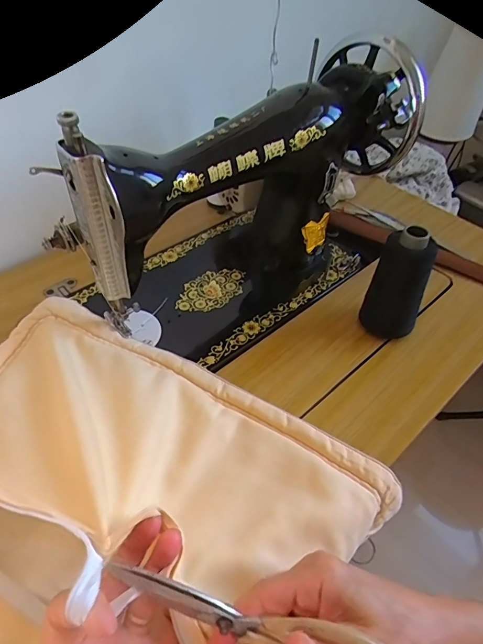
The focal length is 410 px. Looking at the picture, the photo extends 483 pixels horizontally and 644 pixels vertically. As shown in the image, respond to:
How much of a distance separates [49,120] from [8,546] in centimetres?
47.3

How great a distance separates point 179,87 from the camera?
512 millimetres

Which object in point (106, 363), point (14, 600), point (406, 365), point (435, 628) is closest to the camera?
point (435, 628)

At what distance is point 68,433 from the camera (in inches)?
11.11

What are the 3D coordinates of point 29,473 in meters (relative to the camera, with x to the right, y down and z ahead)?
(-0.138, 0.098, 0.266)

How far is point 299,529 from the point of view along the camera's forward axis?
29.0 cm

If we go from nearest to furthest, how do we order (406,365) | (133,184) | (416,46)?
(133,184) < (406,365) < (416,46)

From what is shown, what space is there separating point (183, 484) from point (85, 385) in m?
0.115

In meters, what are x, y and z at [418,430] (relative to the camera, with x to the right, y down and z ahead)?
(0.154, 0.094, 0.356)

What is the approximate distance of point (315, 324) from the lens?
0.445 meters

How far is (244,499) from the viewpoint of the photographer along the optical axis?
0.302 meters

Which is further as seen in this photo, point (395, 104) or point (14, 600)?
point (395, 104)

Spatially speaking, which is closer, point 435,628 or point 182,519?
point 435,628

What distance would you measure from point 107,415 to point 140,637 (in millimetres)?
142

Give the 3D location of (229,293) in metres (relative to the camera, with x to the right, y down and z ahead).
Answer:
(-0.013, -0.032, 0.461)

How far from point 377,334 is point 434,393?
3.10 inches

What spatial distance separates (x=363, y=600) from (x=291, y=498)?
0.089 metres

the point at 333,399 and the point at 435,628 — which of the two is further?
the point at 333,399

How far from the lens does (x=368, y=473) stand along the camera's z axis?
1.054 ft

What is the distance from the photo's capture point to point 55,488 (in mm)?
251

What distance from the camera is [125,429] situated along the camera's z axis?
30.9 centimetres

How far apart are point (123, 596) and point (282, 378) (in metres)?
0.229

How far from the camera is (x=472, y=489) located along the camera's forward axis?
1.263m
